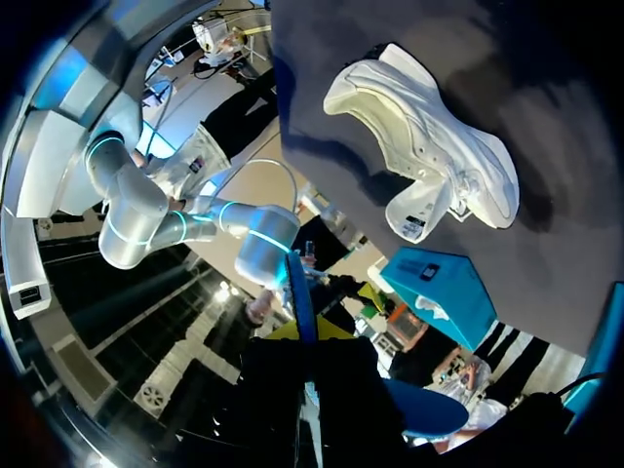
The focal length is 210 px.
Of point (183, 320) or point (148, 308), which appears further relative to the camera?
point (183, 320)

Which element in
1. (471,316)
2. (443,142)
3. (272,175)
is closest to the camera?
(443,142)

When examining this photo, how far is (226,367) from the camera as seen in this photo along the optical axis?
4.459m

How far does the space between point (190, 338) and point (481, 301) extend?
576.1 centimetres

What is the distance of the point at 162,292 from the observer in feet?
14.393

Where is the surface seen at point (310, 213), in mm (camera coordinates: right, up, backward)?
(2, 270, -2156)

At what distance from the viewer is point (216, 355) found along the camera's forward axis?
4525 mm

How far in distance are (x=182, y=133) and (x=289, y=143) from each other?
6.466 ft

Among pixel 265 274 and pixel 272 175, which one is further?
pixel 272 175

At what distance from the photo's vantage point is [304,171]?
2.990 ft

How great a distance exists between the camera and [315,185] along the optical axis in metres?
1.001

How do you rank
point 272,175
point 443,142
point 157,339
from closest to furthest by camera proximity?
1. point 443,142
2. point 272,175
3. point 157,339

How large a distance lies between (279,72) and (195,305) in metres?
6.316

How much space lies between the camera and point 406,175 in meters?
0.217

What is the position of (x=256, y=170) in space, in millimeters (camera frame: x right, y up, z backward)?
(-567, 729, -2056)

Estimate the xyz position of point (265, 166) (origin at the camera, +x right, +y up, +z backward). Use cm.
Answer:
(-47.6, 77.4, -207.0)

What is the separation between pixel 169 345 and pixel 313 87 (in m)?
5.447

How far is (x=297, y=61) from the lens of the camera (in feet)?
0.949

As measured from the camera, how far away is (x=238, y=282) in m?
2.193

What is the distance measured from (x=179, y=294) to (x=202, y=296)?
80.0 cm

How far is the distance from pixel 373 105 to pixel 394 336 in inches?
153.67

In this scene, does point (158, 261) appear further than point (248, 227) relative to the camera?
Yes

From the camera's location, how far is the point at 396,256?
0.731 metres
